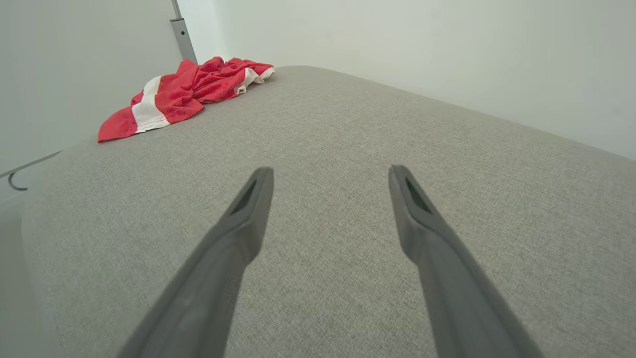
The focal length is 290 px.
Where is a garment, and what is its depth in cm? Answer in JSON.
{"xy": [213, 81], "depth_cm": 45.0}
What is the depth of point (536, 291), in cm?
17.2
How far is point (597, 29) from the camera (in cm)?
38.1
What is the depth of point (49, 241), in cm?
25.9
